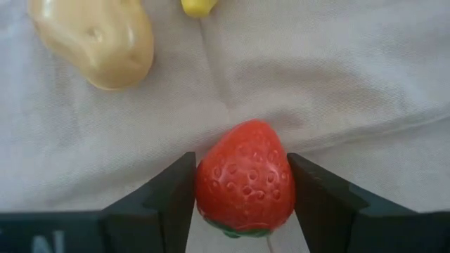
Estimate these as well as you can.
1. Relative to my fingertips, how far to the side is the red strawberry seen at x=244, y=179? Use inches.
My estimate is 0.1 inches to the left.
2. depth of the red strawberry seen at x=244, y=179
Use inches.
I'd estimate 3.5 inches.
